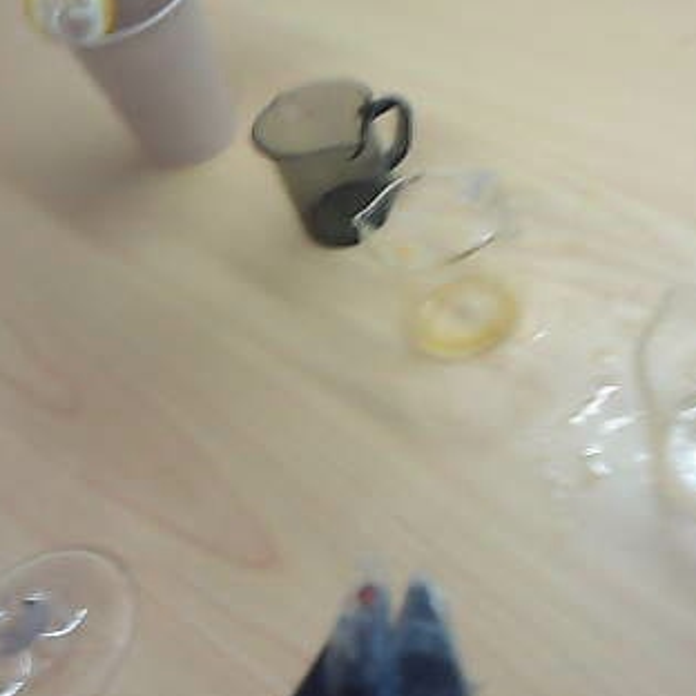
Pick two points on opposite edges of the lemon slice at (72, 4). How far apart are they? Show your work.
True span ≈ 4.4 cm
Opposite edges: (25, 4), (112, 4)
Span in the image = 112 − 25 = 87 px
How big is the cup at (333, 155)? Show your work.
True span ≈ 6.9 cm
Opposite edges: (259, 114), (385, 185)
Span in the image = √((385 − 259)² + (185 − 114)²) = 145 px
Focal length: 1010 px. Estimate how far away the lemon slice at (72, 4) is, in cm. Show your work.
Depth = focal length × true span ÷ span in the image = 1010 × 4.4 ÷ 87 = 51.1 cm
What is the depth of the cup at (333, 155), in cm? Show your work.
Depth = focal length × true span ÷ span in the image = 1010 × 6.9 ÷ 145 = 48.1 cm
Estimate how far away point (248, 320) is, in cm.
47.2
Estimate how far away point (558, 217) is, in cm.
48.0
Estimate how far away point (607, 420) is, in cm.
39.1
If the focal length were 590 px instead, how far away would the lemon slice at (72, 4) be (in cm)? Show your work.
Depth = focal length × true span ÷ span in the image = 590 × 4.4 ÷ 87 = 29.8 cm
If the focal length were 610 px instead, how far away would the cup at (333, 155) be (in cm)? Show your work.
Depth = focal length × true span ÷ span in the image = 610 × 6.9 ÷ 145 = 29.0 cm
